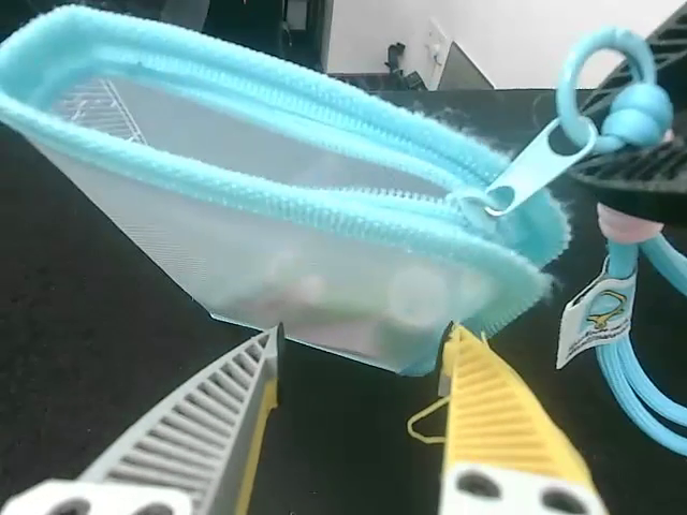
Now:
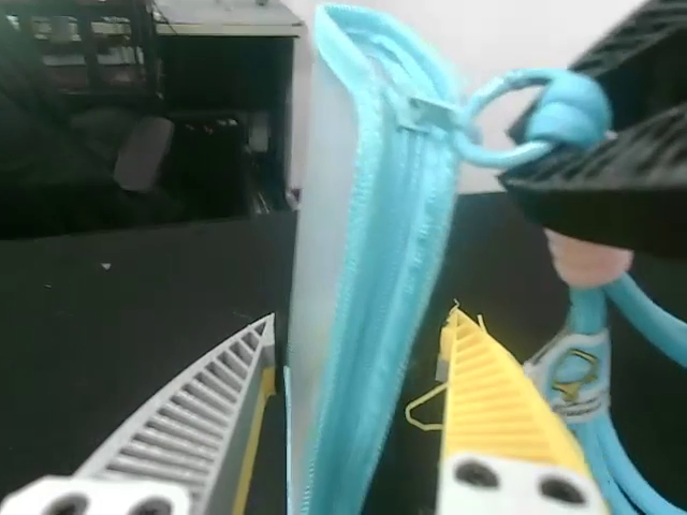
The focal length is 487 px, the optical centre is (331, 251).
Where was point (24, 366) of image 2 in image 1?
[86, 207]
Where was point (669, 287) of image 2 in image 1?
out of view
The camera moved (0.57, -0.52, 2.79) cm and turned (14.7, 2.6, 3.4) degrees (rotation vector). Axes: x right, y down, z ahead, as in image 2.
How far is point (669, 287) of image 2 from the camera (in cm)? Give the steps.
Same point in image 1: out of view, so can't triangulate
Depth ≈ 44.1 cm
